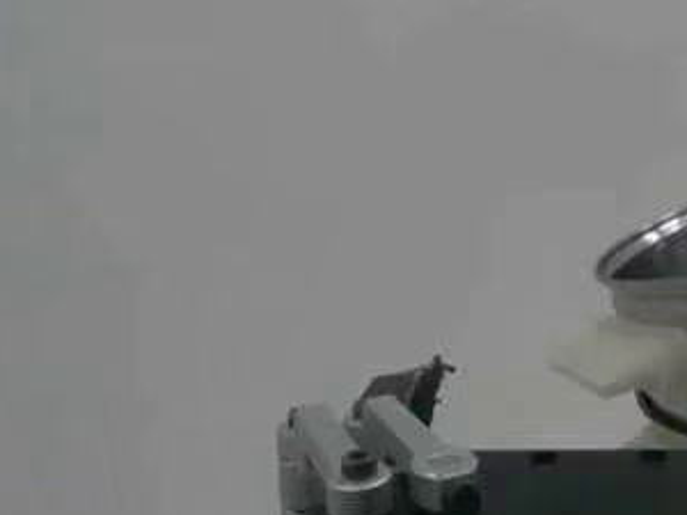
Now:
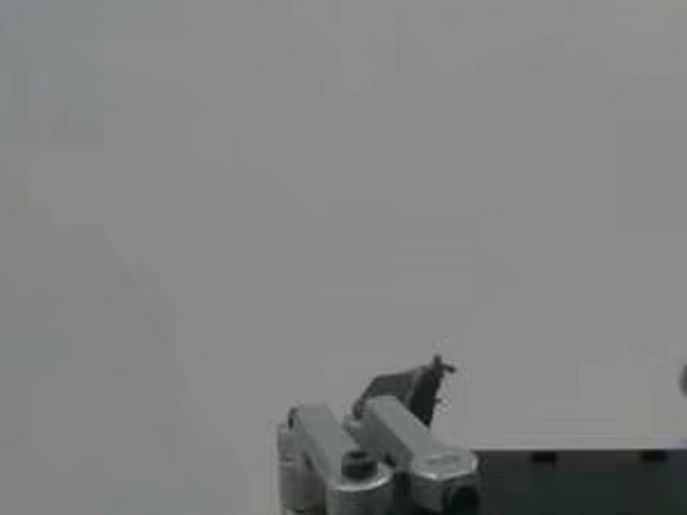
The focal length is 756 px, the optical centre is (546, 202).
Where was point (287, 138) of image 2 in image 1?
[192, 61]
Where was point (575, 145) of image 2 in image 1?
[491, 62]
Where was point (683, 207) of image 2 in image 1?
[599, 121]
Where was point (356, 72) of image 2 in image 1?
out of view
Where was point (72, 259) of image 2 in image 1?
out of view
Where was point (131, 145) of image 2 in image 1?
[22, 72]
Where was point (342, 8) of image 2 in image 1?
out of view
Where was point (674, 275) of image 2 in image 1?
[592, 189]
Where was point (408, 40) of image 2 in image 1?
out of view
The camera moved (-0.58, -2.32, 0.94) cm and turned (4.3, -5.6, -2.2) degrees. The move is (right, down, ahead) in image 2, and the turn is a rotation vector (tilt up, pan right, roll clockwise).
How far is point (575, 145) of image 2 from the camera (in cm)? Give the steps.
Match in image 1: (491, 62)
Lens distortion: small
Corrected for the turn = (491, 62) rotated by (-4.3, 5.6, 2.2) degrees = (569, 120)
Parallax in y = 120 - 145 = -25 px
Pixels from centre = 120 - 202 = -82 px
Depth = (focal length · move down - pixels from centre · move ahead) / parallax = (756 · (-2.32) - (-82) · 0.94) / (-25) = (-1753.92 - (-77.08)) / (-25) = -1676.84 / (-25) = 67.1 cm
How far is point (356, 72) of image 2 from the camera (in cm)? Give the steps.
Match in image 1: out of view, so can't triangulate
Depth by eye ≈ 64.1 cm
